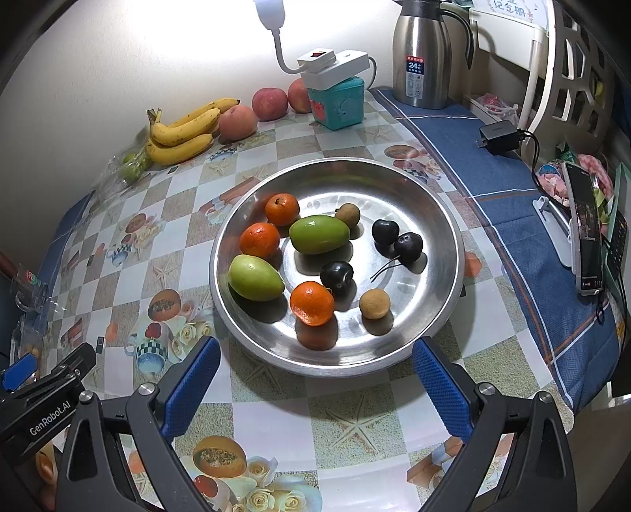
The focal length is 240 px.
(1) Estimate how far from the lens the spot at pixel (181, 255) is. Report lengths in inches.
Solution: Roughly 11 in.
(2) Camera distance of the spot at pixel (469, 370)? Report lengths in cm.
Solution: Roughly 16 cm.
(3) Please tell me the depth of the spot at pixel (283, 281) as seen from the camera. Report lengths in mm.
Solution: Roughly 213 mm.
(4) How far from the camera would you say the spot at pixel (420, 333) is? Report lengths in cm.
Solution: Roughly 16 cm.
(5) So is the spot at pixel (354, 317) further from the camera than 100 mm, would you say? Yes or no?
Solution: Yes.
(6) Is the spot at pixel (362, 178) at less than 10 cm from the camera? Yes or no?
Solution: No.
